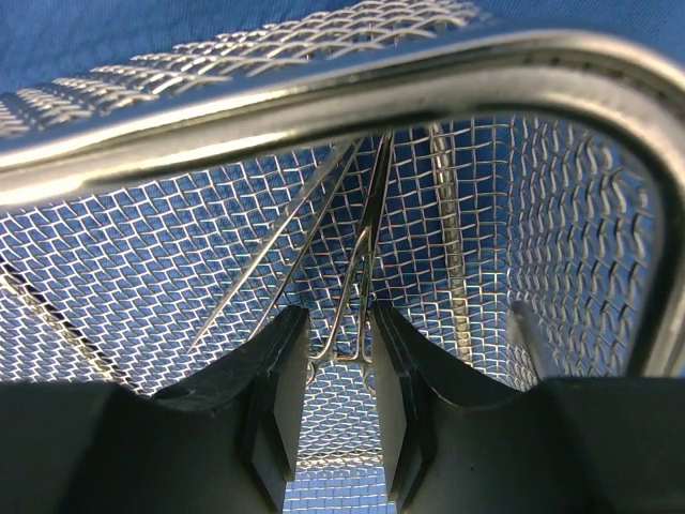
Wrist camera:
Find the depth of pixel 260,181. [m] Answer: ~0.118 m
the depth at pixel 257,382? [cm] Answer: ~7.8 cm
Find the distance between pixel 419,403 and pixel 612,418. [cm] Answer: ~3.5 cm
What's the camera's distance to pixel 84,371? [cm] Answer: ~18.7 cm
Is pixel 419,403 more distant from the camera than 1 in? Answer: yes
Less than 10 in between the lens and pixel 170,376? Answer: yes
